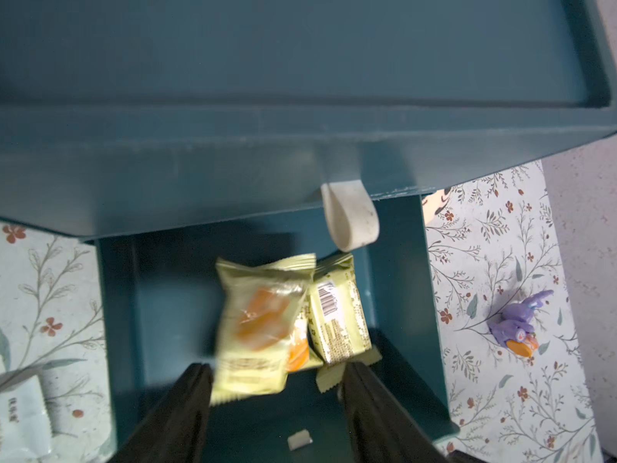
The picture puts the yellow packet seen at x=257, y=321 at a depth of 16 cm.
Comparing point x=575, y=141 with point x=36, y=383, the nearer to the camera is point x=575, y=141.
Measured from the camera, point x=56, y=282 is 20 cm away.
The depth of point x=587, y=308 is 50 cm.
